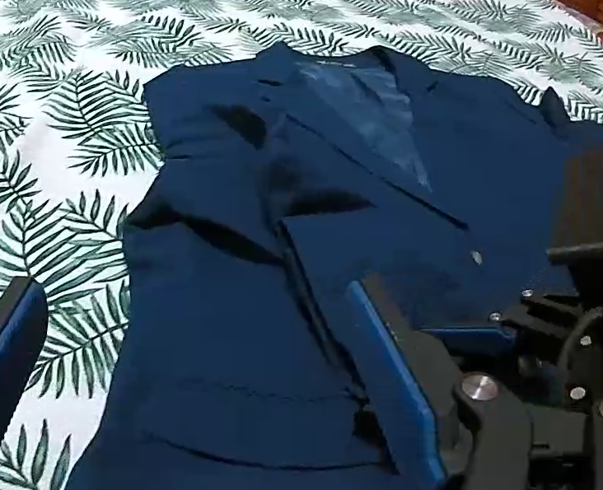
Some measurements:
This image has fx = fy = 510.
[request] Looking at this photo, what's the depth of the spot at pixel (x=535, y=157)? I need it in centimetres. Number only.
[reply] 46.2
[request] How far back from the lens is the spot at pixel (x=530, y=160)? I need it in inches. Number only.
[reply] 18.1
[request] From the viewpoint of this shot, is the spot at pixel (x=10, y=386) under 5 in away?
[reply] Yep
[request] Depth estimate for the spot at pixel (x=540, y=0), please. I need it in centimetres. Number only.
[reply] 83.4
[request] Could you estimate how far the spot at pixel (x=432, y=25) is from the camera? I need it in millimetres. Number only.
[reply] 743
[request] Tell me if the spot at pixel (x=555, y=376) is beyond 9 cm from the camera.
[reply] Yep
